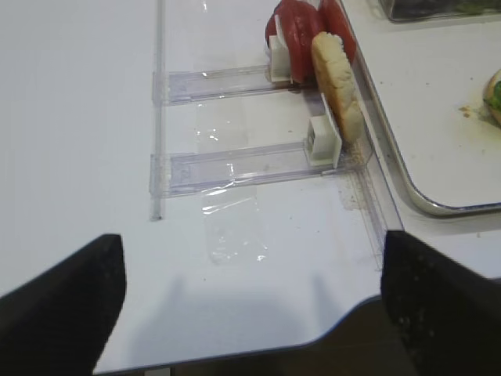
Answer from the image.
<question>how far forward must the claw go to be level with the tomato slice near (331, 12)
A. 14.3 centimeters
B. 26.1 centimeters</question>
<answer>B.</answer>
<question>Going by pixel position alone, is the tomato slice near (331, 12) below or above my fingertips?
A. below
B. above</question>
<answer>B.</answer>
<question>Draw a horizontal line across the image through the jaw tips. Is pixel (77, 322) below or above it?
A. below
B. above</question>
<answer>A.</answer>
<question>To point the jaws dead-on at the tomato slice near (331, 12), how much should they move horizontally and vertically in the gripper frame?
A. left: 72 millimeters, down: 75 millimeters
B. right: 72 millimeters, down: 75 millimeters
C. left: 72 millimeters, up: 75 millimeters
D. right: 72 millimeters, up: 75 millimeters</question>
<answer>D.</answer>
